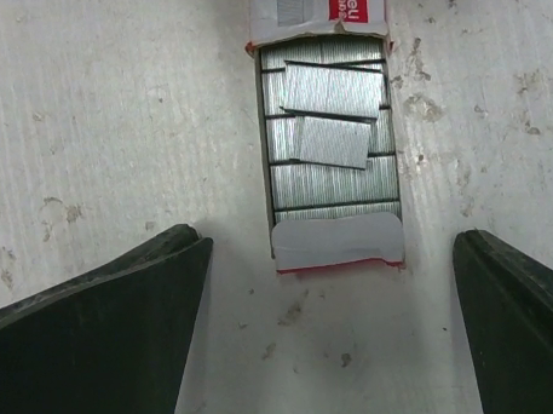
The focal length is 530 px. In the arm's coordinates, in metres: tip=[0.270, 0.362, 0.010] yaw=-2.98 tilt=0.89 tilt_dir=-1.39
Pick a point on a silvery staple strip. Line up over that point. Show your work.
Silvery staple strip: pixel (326, 91)
Where the gripper would land: (328, 239)
Error right in the image ≈ 0.000 m
Error up in the image ≈ 0.041 m
Image right, in the arm's axes = (cos(yaw), sin(yaw)) = (cos(-2.98), sin(-2.98)) = (-0.987, -0.161)
Image up, in the arm's axes = (-sin(yaw), cos(yaw)) = (0.161, -0.987)
Move = error right * image right + error up * image up = 0.000 * (-0.987, -0.161) + 0.041 * (0.161, -0.987) = (0.007, -0.040) m
Target = tip + move = (0.270, 0.362) + (0.007, -0.040) = (0.277, 0.322) m
Length of the move = sqrt(0.007^2 + (-0.040)^2) = 0.041 m
Lined up to begin with (within 0.02 m)? 0.041 >= 0.02, so no
